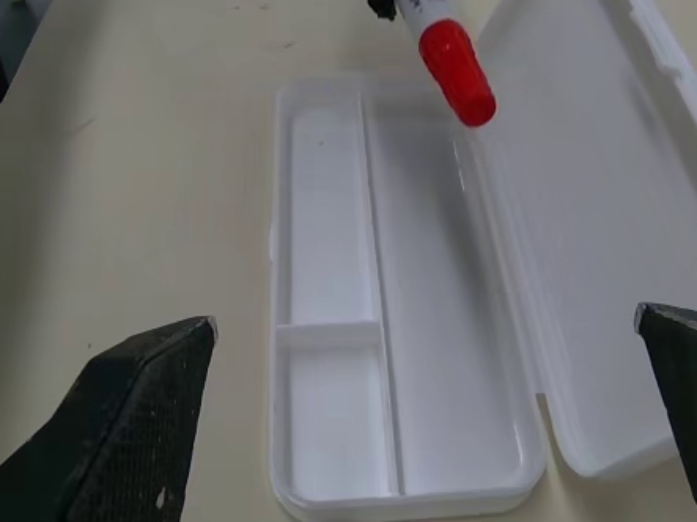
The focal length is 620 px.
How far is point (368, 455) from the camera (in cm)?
20.0
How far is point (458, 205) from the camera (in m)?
0.257
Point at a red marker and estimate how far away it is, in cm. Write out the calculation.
Position in the image: (446, 46)
Endpoints: (408, 23), (449, 2)
Size in pixels = sqrt((449 - 408)^2 + (23 - 2)^2) = 46 px
Real size: about 1.2 cm
Depth = focal length * real size / size in pixels = 620 * 1.2 / 46 = 16.2 cm
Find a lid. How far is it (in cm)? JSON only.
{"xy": [626, 200], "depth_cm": 18.1}
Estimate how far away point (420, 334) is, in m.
0.225
